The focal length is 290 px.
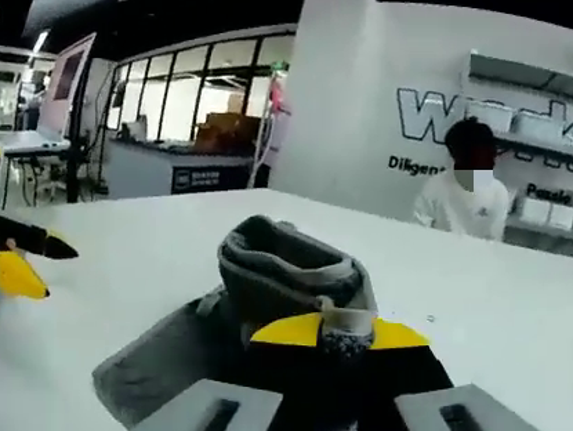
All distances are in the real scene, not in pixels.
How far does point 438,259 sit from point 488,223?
74.9cm

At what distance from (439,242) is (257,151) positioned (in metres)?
2.27

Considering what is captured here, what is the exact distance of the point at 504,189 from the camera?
104.9cm

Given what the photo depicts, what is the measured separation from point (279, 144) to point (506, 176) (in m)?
2.11

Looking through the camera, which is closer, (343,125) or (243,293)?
(243,293)

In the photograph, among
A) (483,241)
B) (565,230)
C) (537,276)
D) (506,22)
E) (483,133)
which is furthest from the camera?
(506,22)

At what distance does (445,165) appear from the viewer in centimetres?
222.9

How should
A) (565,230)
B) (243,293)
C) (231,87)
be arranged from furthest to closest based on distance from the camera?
(231,87)
(565,230)
(243,293)

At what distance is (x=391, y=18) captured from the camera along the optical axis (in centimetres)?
222.0

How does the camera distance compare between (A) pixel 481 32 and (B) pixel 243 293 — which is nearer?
(B) pixel 243 293

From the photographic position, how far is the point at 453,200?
3.618ft

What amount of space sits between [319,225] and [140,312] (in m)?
0.52

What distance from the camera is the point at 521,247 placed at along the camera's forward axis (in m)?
0.68

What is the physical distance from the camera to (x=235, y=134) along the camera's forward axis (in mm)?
2927

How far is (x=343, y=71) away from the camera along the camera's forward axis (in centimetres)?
243.2

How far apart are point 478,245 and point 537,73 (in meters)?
1.82

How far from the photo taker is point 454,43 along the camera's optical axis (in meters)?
1.99

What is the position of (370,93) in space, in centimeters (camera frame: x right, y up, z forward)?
(75.9, 112.2, 243.9)

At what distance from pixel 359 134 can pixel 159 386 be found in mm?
2591

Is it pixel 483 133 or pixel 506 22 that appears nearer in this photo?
pixel 483 133

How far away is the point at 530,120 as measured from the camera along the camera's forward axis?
1540 mm

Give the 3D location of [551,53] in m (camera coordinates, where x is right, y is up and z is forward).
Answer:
(2.351, 1.418, 1.490)

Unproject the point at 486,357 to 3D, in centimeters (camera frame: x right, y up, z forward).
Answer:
(20.9, -16.6, 23.8)
